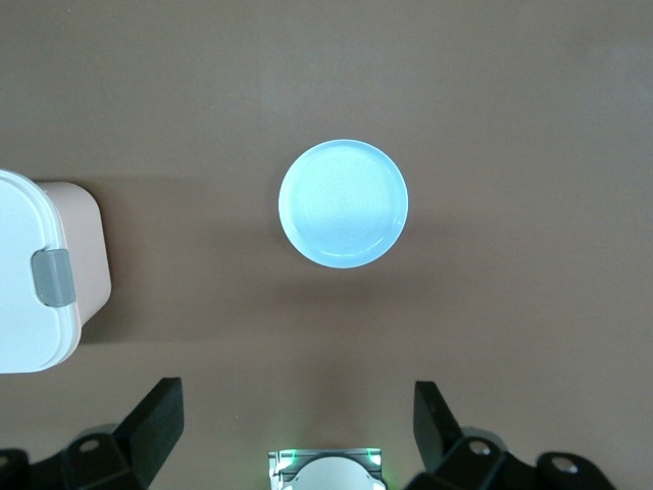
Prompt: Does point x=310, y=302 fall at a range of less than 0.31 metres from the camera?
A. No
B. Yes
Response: A. No

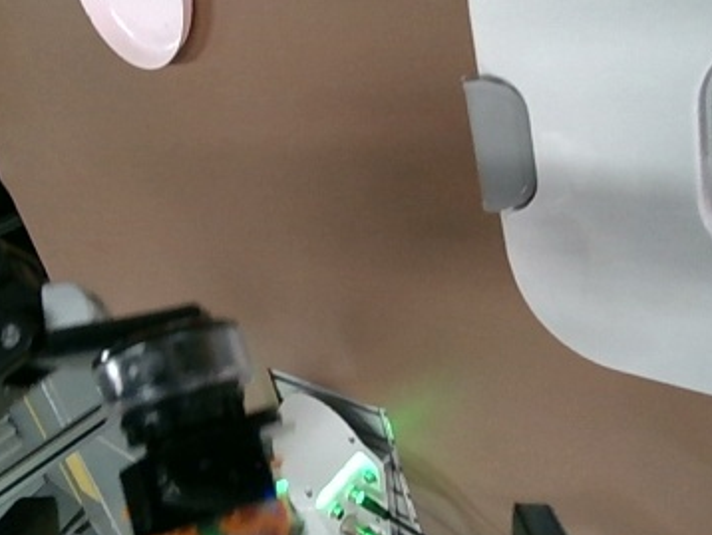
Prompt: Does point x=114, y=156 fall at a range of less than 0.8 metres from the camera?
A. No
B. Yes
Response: A. No

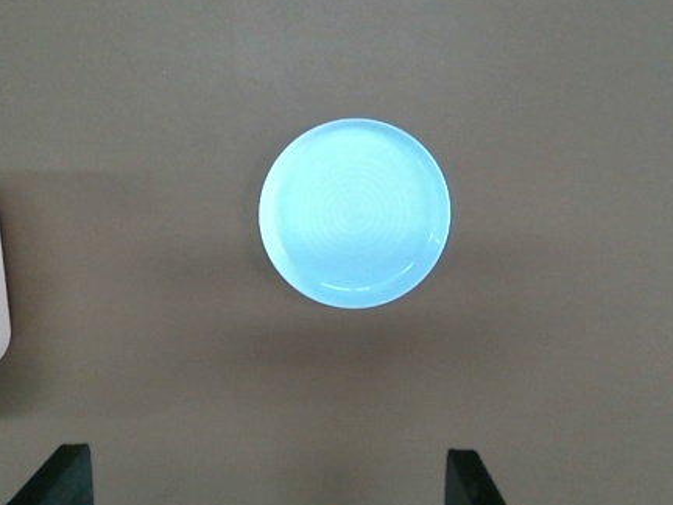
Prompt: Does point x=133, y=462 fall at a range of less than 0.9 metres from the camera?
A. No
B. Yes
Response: B. Yes

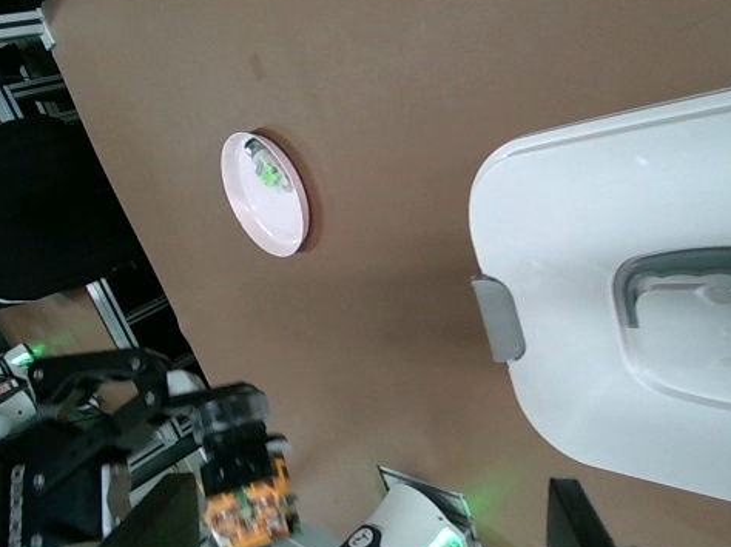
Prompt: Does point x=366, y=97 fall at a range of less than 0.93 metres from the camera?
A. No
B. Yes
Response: B. Yes

